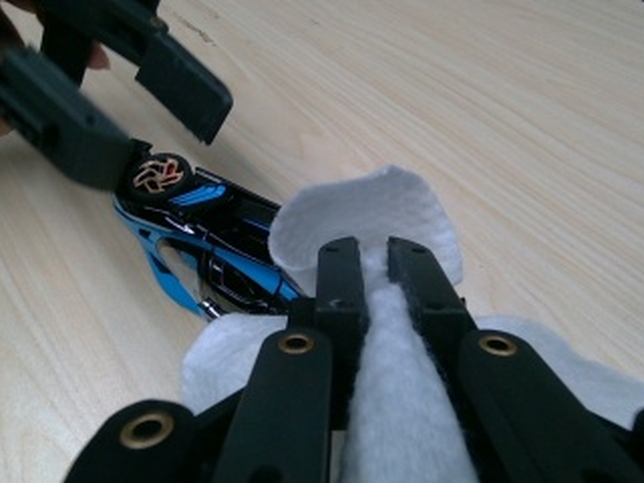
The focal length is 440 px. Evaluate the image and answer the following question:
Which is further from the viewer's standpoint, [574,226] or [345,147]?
[345,147]

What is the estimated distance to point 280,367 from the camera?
63 mm

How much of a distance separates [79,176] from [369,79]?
0.697 ft

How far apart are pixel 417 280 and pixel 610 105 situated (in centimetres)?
27.9

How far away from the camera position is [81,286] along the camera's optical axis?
19.4cm

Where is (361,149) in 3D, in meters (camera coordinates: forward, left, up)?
(0.252, -0.023, 0.053)

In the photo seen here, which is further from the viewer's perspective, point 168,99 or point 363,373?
point 168,99

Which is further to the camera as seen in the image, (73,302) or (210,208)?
(73,302)

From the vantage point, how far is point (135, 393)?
165mm

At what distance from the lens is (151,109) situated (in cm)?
27.4

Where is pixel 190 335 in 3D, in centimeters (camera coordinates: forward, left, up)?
(18.0, 5.4, -3.9)

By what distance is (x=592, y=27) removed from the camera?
0.349 metres

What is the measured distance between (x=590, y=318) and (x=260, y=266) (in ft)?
0.481

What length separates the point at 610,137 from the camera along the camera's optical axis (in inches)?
10.29

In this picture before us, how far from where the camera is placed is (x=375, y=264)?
105 millimetres

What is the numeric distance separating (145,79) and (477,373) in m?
0.173

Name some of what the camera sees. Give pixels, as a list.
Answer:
- white wipe (375,216)

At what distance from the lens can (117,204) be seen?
5.69 inches
